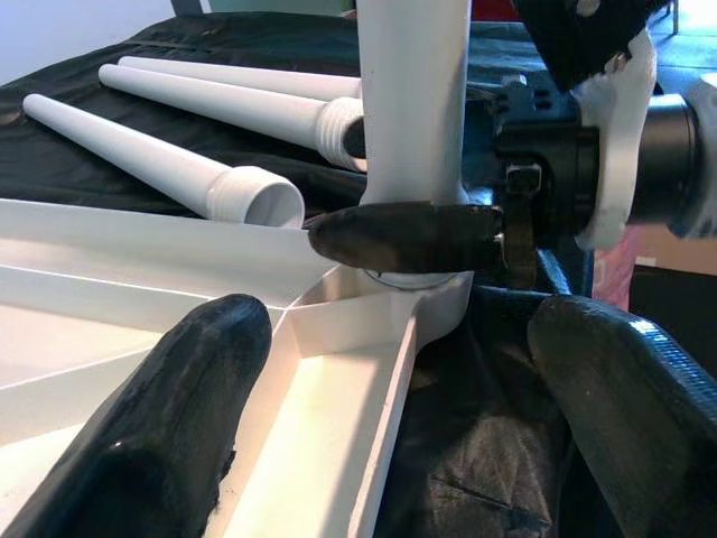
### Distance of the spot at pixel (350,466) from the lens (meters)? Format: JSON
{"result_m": 0.151}

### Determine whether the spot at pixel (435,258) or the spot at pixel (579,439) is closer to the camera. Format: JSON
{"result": "spot at pixel (579,439)"}

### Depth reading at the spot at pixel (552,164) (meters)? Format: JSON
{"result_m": 0.149}

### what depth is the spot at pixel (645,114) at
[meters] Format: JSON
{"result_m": 0.148}

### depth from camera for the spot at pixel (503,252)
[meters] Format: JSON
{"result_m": 0.158}

